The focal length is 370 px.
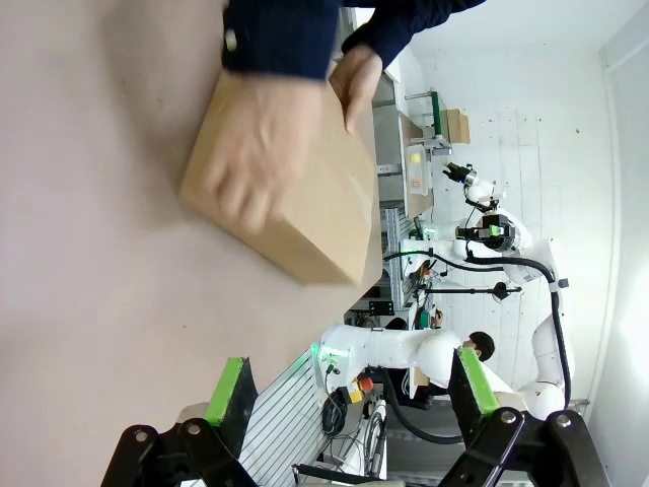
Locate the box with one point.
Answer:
[305, 203]

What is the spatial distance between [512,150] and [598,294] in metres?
1.60

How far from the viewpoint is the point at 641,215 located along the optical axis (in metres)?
2.24

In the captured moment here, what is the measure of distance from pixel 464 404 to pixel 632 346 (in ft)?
11.79

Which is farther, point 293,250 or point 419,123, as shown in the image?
point 419,123

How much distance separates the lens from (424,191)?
7.423 ft

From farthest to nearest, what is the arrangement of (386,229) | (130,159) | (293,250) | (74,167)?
(386,229)
(293,250)
(130,159)
(74,167)

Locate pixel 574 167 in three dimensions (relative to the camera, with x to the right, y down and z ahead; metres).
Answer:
(2.242, -0.727, 2.713)

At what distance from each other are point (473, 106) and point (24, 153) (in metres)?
3.42

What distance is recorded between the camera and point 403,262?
1973 millimetres

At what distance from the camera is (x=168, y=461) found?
8.9cm

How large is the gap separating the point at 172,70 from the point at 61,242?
0.760ft

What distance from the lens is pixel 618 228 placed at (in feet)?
8.60

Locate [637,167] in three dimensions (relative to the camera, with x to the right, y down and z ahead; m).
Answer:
(2.623, -0.680, 2.222)

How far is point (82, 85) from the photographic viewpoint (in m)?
0.26

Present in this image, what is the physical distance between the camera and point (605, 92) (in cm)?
240.8

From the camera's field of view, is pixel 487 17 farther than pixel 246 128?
Yes

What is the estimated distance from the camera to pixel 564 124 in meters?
2.67
